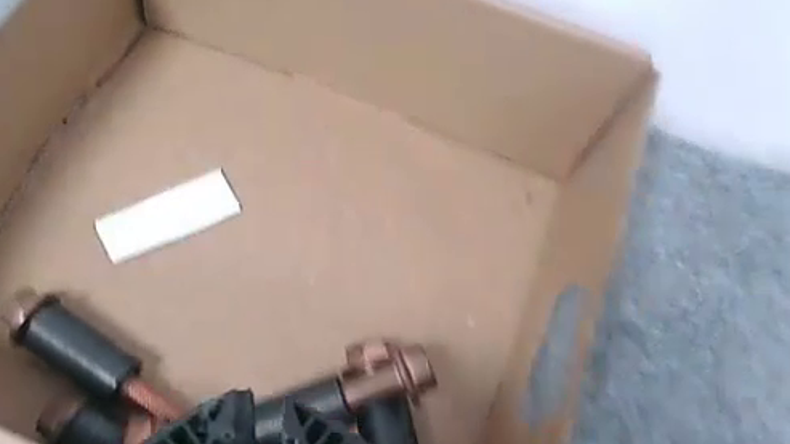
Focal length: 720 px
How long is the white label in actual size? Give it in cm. 5.2 cm
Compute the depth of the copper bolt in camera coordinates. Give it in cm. 22.7 cm
